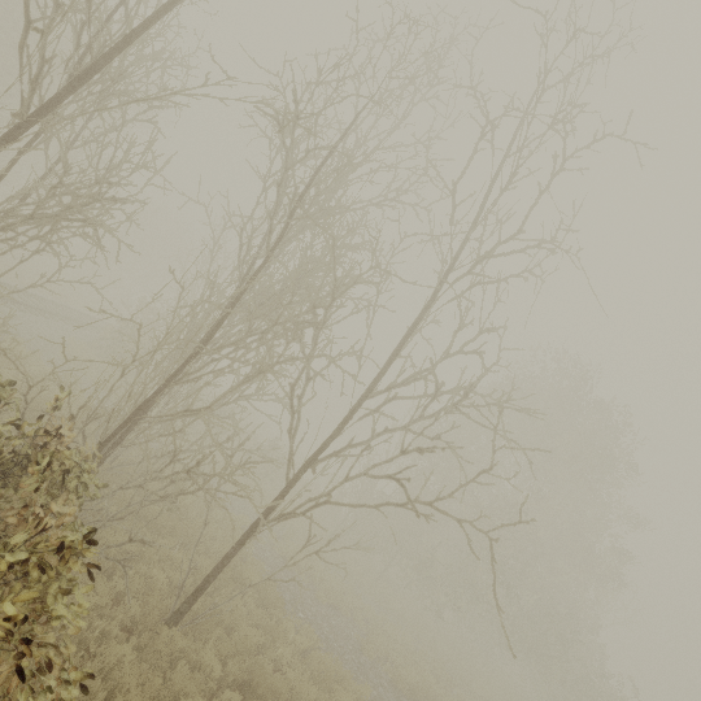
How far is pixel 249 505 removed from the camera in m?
20.3

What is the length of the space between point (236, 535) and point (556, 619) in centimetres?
1933

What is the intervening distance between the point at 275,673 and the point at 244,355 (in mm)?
7703

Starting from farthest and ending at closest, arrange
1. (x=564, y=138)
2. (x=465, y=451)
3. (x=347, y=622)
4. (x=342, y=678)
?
(x=465, y=451)
(x=347, y=622)
(x=342, y=678)
(x=564, y=138)

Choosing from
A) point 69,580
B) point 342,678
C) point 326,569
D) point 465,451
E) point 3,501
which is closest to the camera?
point 69,580

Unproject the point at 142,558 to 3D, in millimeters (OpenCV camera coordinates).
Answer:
(-4450, 4421, 9116)

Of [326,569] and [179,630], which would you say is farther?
[326,569]

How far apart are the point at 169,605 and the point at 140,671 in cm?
186

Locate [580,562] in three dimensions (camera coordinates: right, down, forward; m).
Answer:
(14.74, 13.47, 27.07)

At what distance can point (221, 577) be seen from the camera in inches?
423

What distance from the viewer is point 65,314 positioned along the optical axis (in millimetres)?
23289

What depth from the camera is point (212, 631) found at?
8.52m

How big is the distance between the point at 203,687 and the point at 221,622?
2.00 m

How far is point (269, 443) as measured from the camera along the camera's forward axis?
2629 centimetres

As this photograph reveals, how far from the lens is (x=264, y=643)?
10.1 meters

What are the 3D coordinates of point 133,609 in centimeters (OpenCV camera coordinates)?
(-386, 457, 762)

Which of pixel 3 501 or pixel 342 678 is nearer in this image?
pixel 3 501

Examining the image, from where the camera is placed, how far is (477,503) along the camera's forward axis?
23.0 meters

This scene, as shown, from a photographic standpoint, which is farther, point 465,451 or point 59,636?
point 465,451

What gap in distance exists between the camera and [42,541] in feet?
12.5

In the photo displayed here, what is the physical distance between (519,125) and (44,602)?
41.6 feet

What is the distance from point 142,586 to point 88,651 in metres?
1.90
